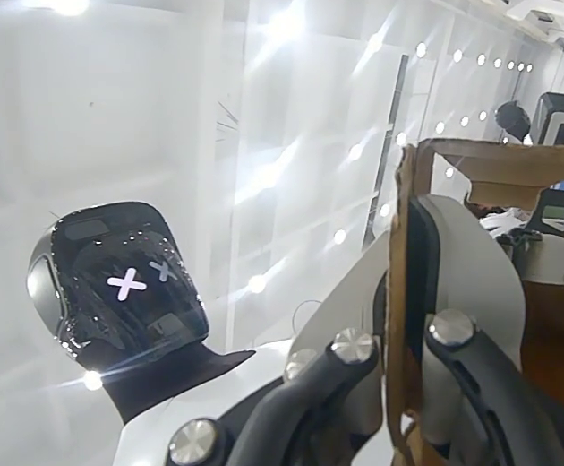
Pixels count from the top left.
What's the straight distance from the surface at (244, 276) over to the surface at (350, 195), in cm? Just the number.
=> 201
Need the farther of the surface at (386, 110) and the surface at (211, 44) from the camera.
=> surface at (386, 110)
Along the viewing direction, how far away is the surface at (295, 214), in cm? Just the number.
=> 578
